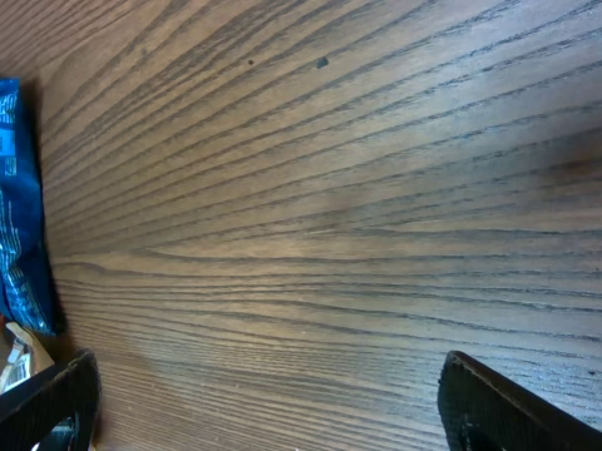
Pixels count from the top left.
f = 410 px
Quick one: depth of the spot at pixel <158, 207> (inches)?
8.7 in
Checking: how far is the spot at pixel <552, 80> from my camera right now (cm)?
12.8 cm
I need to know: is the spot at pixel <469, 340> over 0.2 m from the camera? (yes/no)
no
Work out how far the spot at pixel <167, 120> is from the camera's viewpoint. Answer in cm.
20.2 cm
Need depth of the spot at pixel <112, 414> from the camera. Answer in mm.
305 mm
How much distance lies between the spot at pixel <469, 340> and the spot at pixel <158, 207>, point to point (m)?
0.165 m
